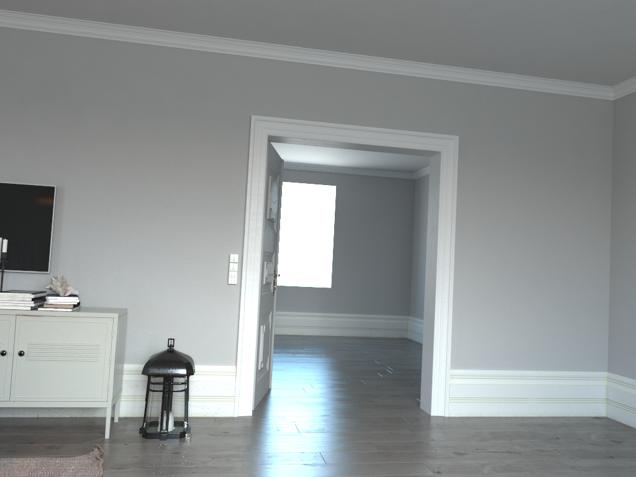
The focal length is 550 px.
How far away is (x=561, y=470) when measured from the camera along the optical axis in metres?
3.19

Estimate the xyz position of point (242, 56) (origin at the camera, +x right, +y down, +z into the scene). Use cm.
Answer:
(-57, -133, 412)

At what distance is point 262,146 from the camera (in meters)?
4.11

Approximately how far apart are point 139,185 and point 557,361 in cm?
357

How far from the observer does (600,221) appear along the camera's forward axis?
15.2 feet

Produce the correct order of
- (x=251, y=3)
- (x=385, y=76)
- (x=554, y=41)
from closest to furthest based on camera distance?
(x=251, y=3), (x=554, y=41), (x=385, y=76)

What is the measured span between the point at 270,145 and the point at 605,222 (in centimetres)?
288

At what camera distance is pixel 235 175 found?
4.08 meters

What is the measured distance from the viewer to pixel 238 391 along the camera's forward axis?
397 cm

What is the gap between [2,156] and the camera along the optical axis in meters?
3.78

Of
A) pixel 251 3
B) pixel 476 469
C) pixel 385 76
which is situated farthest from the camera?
pixel 385 76

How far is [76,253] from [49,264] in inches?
7.3

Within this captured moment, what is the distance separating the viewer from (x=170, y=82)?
4.02 meters

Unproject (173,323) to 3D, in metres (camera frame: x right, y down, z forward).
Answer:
(-1.03, 0.64, 3.94)

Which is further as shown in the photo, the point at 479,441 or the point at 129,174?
the point at 129,174

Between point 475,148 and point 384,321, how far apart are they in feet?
16.6

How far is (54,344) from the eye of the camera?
3.30 meters

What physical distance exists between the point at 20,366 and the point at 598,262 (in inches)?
172

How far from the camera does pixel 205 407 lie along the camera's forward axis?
3920 millimetres

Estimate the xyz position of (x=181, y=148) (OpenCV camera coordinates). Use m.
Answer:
(-0.99, -0.63, 4.01)

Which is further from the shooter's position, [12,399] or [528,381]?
[528,381]

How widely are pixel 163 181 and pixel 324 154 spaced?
430 centimetres

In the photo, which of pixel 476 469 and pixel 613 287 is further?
pixel 613 287
